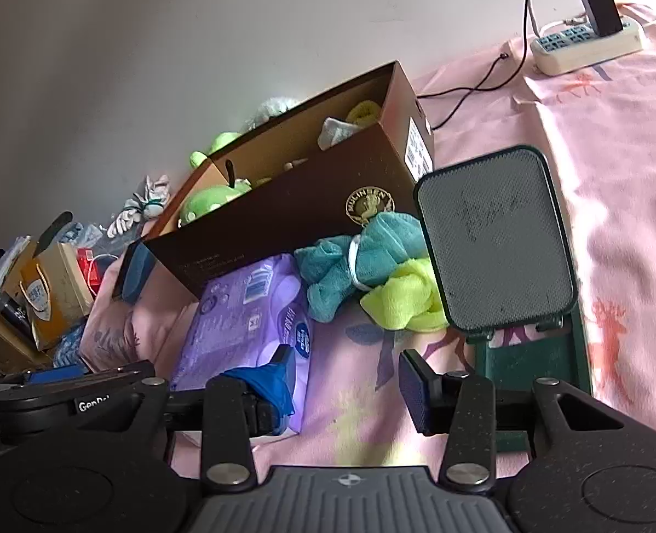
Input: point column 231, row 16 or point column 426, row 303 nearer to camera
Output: Checking point column 231, row 16 against point column 426, row 303, the one with less depth is point column 426, row 303.
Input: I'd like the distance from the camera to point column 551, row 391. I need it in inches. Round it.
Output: The camera's distance to point column 551, row 391 comes out to 3 in.
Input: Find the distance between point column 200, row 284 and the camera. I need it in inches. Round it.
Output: Point column 200, row 284 is at a depth of 19 in.
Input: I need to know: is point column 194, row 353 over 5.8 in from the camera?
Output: Yes.
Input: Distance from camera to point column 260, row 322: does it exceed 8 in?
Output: Yes.
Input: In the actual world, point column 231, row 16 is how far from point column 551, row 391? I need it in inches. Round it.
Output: The estimated distance from point column 551, row 391 to point column 231, row 16 is 32 in.
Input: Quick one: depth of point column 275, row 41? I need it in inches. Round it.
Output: Looking through the camera, point column 275, row 41 is about 28 in away.
